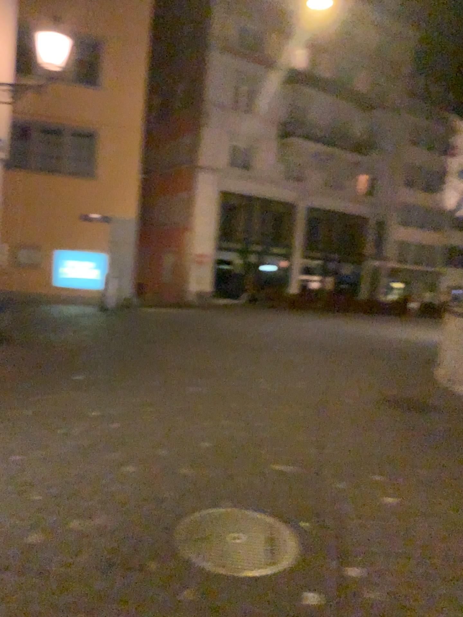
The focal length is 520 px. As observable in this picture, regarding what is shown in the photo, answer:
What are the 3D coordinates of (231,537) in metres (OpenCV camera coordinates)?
(0.01, 1.37, 3.03)

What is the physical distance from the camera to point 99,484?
3541 millimetres

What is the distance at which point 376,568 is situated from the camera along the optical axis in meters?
2.81

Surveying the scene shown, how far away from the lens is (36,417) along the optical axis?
4.77m

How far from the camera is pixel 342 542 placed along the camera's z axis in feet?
10.0

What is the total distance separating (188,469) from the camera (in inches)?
155

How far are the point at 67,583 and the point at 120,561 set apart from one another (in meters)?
0.29

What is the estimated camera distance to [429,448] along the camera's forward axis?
15.5 ft

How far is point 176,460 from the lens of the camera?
408 cm

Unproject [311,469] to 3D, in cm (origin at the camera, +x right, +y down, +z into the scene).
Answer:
(63, 133, 411)

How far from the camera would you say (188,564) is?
2.74m

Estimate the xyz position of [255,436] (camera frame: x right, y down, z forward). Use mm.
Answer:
(227, 1221, 4738)

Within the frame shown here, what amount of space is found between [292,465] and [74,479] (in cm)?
167

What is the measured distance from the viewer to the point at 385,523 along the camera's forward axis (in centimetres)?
332
